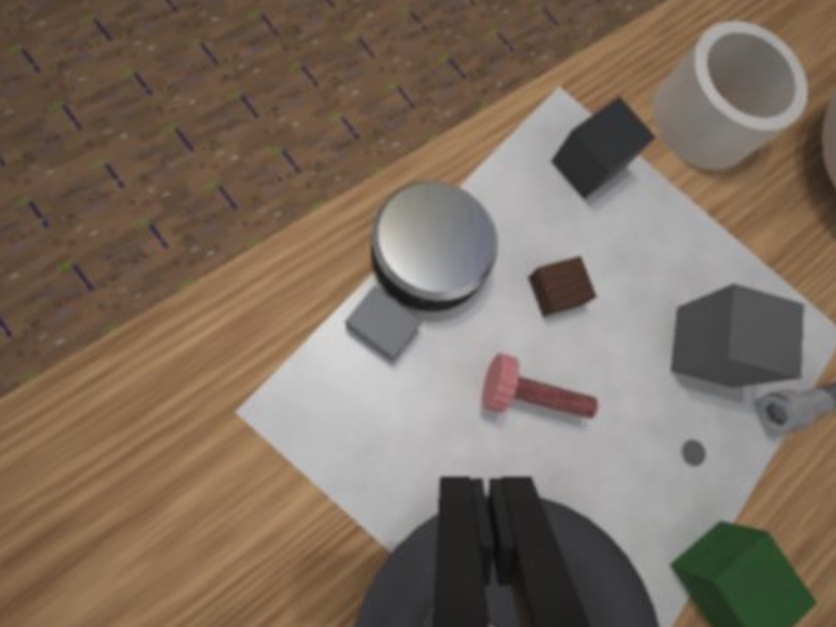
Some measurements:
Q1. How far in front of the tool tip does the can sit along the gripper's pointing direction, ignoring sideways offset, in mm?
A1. 221

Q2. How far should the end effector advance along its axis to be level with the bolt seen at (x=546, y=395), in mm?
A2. 181

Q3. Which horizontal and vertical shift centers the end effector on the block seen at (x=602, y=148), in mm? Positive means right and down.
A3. +115, -59

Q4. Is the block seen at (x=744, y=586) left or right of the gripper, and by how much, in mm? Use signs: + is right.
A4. +183

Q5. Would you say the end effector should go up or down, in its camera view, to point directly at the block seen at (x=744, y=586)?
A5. down

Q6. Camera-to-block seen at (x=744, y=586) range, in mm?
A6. 260

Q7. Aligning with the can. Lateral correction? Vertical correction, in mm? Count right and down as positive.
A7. -7, -1

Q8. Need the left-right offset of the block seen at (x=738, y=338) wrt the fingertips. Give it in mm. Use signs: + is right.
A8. +190

